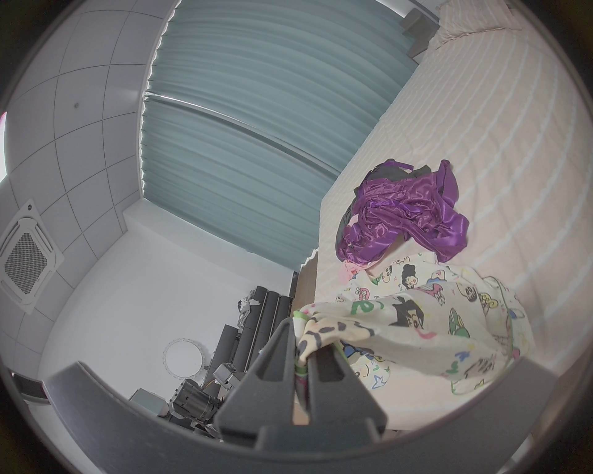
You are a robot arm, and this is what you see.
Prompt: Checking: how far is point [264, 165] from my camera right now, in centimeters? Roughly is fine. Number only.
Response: 155

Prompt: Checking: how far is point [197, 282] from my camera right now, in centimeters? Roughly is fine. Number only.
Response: 198

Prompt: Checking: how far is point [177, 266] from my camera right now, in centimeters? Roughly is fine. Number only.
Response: 194

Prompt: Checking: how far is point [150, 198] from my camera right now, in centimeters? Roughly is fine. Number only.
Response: 197

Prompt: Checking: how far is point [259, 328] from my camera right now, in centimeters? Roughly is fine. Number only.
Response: 170

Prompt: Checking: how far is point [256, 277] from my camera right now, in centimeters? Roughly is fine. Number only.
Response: 215

